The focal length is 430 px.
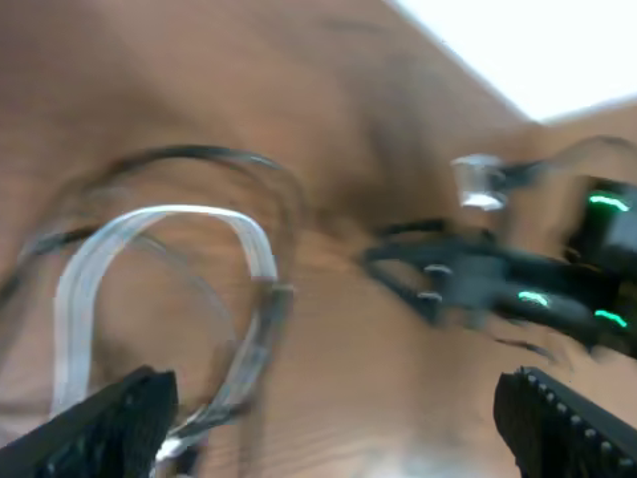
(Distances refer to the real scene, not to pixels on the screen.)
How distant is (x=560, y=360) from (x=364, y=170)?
2.178 feet

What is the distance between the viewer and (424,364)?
491 millimetres

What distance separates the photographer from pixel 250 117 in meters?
0.347

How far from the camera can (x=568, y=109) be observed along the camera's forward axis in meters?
0.852

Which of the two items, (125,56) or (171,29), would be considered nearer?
(125,56)

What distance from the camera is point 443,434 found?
50.7 centimetres

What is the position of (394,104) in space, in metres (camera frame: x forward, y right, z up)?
(0.501, 0.090, 0.158)

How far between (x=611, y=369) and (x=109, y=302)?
890mm

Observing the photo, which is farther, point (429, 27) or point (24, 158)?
point (429, 27)

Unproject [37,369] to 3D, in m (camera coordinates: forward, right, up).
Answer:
(0.230, -0.146, -0.068)

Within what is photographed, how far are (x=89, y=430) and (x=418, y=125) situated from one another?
0.522 m

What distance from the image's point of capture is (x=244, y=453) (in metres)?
0.313

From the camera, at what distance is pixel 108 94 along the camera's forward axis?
0.269 meters

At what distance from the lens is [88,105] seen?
26.0 centimetres

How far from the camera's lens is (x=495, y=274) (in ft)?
1.009

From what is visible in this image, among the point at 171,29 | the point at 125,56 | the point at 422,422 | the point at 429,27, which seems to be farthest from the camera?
the point at 429,27

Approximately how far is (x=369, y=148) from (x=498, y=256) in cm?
19.9
